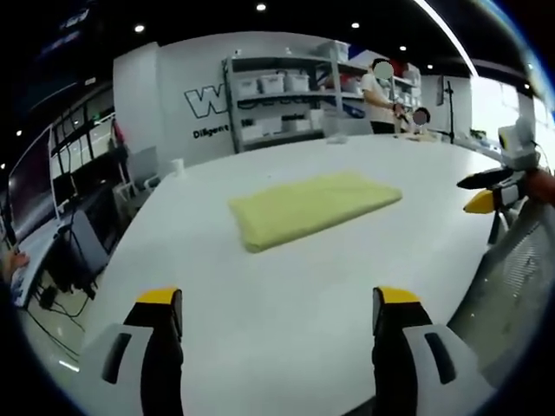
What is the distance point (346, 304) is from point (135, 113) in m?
2.810

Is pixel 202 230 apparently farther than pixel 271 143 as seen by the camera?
No

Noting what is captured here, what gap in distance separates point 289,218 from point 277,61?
8.506 ft

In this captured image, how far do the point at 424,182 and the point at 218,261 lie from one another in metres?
0.588

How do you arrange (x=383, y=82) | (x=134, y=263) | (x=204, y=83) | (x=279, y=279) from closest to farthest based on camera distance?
1. (x=279, y=279)
2. (x=134, y=263)
3. (x=383, y=82)
4. (x=204, y=83)

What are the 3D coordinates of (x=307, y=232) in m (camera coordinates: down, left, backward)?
(0.042, -0.044, -0.310)

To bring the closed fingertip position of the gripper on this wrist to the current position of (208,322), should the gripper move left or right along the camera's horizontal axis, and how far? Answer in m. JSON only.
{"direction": "left", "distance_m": 0.083}

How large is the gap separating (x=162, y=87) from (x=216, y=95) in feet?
2.829

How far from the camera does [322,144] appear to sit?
1.060m

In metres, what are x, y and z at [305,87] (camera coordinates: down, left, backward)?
(-1.610, -0.325, -2.065)

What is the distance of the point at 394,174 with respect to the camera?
1.673 ft

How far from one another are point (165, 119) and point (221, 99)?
2.881 feet

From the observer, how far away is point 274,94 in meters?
1.943

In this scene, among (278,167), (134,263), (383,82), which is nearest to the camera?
(134,263)

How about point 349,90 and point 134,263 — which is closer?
point 134,263

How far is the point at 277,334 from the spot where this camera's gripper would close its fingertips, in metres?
0.088

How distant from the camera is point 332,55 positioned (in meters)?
1.937

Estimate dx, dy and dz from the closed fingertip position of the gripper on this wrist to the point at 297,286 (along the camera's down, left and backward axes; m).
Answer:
(0.047, -0.022, -0.090)

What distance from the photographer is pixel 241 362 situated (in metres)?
0.130

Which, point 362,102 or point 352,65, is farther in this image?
point 362,102

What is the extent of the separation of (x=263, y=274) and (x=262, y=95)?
2.207 m

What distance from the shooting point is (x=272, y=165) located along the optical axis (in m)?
0.725

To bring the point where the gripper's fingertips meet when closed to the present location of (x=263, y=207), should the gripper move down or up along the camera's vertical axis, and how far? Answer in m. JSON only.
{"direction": "up", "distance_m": 0.051}

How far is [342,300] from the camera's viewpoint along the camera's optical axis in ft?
0.606

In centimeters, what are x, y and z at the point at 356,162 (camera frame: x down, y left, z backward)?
(-17.5, -29.1, -65.4)

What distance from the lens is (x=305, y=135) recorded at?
2.824 meters

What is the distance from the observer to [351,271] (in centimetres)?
22.1
